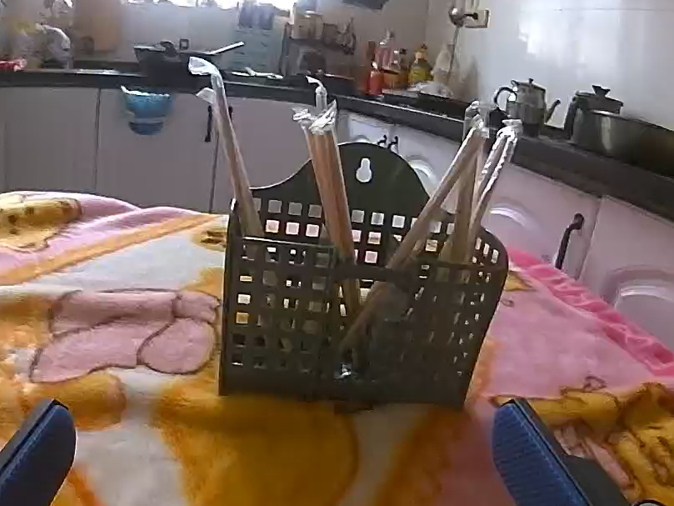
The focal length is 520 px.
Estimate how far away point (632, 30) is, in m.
1.035
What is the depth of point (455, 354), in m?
0.327
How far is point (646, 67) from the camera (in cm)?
100.7
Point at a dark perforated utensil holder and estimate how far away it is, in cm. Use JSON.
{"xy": [282, 319], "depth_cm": 31.4}
